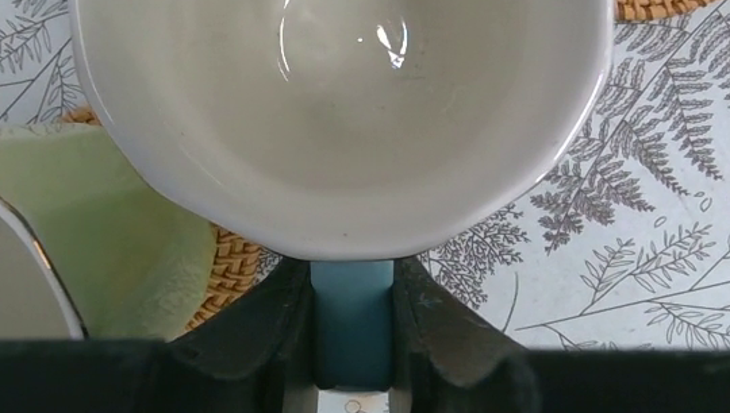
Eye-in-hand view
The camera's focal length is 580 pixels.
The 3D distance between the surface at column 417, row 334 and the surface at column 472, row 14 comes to 62 mm.
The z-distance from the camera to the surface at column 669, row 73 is 199 mm.
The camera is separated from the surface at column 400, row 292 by 104 mm.
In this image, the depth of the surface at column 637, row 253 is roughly 212 mm.
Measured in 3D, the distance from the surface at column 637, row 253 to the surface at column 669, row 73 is 65 mm.
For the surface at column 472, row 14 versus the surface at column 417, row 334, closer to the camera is the surface at column 417, row 334.
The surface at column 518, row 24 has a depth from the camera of 102 mm.
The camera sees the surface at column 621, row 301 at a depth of 217 mm.
